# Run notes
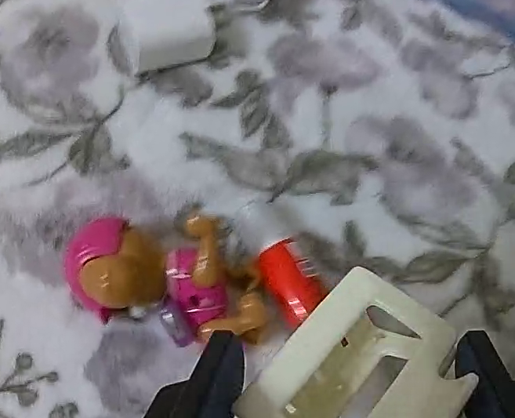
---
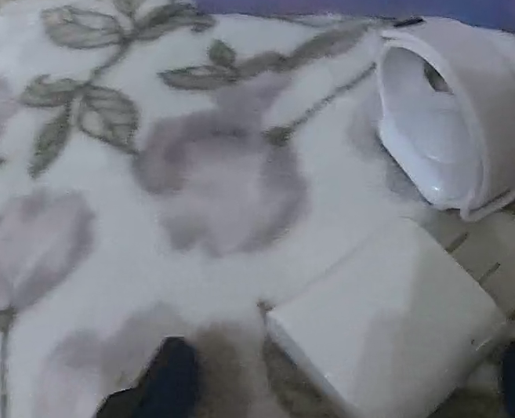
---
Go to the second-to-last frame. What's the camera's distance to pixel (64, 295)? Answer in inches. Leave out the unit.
7.5

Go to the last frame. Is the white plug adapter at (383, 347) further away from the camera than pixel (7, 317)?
no

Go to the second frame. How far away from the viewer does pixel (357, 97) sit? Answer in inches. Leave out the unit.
6.5

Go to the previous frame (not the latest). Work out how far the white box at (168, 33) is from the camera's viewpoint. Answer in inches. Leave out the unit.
9.0

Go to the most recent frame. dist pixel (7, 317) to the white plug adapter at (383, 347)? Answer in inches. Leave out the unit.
4.5

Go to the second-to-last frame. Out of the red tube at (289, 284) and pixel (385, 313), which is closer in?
pixel (385, 313)

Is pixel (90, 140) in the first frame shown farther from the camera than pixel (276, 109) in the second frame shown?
yes

